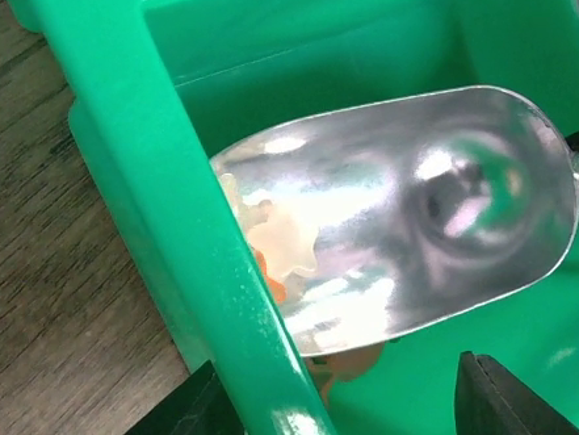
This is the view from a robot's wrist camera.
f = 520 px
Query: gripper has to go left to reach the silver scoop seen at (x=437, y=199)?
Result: No.
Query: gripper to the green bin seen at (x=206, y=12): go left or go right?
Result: Left.
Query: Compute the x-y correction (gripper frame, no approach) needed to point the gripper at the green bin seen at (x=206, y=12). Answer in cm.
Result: Left: 2.2cm; up: 6.5cm.
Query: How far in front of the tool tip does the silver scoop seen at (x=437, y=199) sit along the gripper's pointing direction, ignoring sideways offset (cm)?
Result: ~5.8cm.
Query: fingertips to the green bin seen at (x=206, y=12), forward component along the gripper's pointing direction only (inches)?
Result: ~0.4in.
